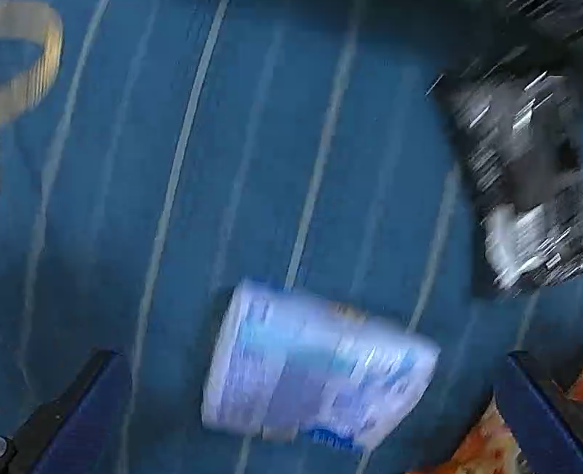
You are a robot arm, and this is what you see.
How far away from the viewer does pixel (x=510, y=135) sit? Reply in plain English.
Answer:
In camera coordinates, pixel (x=510, y=135) has a depth of 19.7 centimeters.
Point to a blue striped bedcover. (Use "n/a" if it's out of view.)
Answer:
(x=32, y=179)
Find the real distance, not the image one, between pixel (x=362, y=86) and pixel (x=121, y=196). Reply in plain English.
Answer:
The 3D distance between pixel (x=362, y=86) and pixel (x=121, y=196) comes to 12.6 centimeters.
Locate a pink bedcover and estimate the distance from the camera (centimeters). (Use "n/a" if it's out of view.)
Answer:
n/a
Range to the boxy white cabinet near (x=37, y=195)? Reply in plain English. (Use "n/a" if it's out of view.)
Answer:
n/a
